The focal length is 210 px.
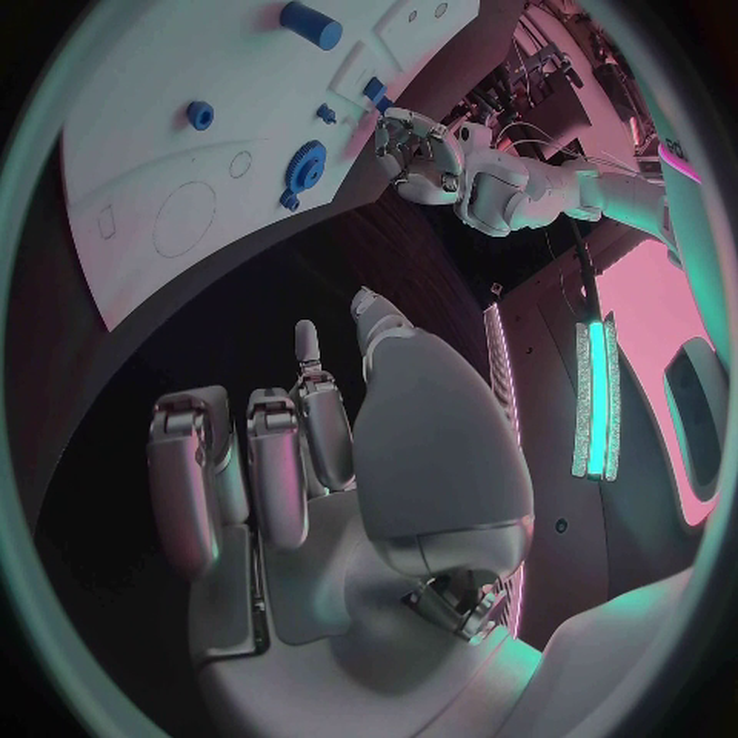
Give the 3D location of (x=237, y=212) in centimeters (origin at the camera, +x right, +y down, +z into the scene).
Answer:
(-14.0, -13.9, 17.9)

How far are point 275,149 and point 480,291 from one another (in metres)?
2.81

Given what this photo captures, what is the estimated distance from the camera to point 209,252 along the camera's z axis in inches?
7.22

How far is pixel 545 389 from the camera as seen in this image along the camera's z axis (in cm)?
139.7

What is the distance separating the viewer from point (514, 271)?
2.17m

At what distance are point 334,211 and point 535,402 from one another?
1918mm

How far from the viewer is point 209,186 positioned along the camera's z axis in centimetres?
12.1

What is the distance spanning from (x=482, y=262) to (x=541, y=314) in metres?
0.90

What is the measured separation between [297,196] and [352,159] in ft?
0.41

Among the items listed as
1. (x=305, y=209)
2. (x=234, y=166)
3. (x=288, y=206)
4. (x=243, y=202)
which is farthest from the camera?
(x=305, y=209)

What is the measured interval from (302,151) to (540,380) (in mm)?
2129

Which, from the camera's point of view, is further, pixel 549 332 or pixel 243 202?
pixel 549 332

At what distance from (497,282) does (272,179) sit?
9.457 ft

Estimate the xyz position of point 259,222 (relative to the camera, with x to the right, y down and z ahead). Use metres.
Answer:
(-0.139, -0.157, 0.228)

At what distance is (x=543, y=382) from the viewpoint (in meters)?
1.44

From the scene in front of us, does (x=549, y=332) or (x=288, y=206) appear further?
(x=549, y=332)

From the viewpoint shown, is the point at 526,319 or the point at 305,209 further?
the point at 526,319

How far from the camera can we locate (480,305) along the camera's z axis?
2442 millimetres

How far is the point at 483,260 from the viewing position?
2214 mm

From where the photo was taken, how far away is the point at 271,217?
0.802 ft

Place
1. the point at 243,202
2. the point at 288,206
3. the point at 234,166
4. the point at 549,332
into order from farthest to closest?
the point at 549,332
the point at 288,206
the point at 243,202
the point at 234,166

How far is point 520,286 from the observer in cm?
221.1

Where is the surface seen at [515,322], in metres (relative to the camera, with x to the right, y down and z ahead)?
(1.795, -0.448, 2.040)
